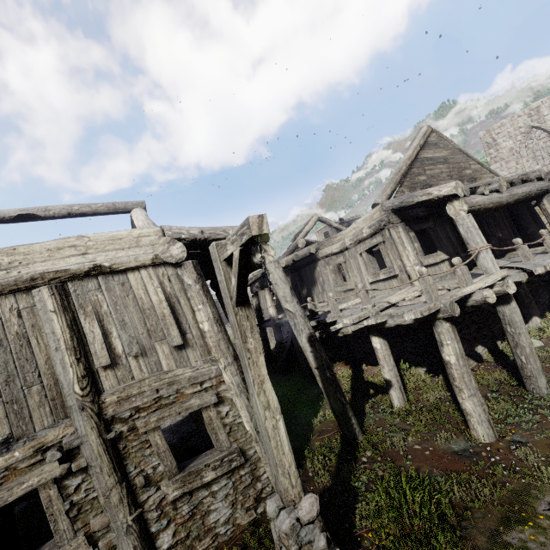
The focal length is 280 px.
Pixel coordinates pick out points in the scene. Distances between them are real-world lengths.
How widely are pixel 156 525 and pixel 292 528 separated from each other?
101 inches

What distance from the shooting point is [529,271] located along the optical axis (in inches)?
266

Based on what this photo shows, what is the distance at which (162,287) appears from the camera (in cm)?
554

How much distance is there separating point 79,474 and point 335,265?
35.8 ft

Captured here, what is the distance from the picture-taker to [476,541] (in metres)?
3.65

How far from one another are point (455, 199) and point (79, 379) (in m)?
9.42

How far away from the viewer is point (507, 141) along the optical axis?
21609mm

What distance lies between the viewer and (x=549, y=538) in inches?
134

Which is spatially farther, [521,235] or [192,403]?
[521,235]

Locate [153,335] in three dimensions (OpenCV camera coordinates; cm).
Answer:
(-231, 115, 523)

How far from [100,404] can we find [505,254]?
13.4 meters

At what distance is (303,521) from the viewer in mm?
3455

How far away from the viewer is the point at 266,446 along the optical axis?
3.68 metres

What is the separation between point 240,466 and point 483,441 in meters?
4.77

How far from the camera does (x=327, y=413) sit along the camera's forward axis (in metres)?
8.14

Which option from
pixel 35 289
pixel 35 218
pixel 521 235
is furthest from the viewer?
pixel 521 235

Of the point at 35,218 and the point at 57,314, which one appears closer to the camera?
the point at 57,314

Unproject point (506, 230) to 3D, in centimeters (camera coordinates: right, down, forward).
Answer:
(1005, -192, 1193)

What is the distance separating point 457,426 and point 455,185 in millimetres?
5901

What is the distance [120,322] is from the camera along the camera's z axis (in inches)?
198

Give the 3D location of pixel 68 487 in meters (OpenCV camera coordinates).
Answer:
(-3.13, 3.22, 4.16)

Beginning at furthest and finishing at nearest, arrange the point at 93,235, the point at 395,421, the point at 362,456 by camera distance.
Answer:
1. the point at 395,421
2. the point at 362,456
3. the point at 93,235

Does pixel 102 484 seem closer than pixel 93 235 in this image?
Yes
